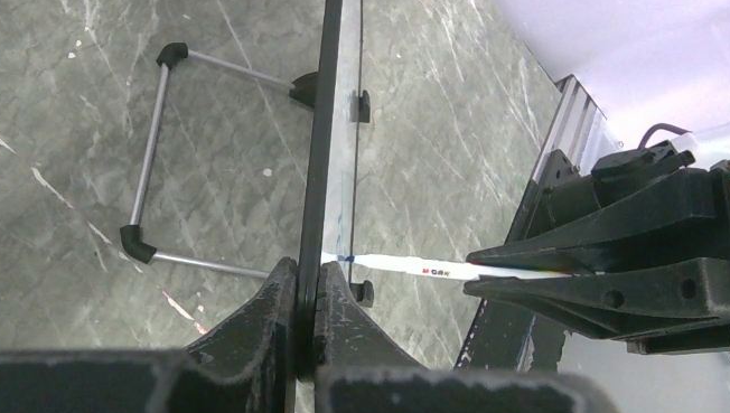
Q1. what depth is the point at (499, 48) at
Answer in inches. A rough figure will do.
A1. 25 inches

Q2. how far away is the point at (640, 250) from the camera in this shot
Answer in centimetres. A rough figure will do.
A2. 23 centimetres

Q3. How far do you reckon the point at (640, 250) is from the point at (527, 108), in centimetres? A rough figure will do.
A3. 45 centimetres

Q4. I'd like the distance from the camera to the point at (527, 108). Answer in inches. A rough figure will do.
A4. 25 inches

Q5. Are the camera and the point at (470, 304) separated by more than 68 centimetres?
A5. No

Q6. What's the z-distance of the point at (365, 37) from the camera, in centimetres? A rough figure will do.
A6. 48 centimetres

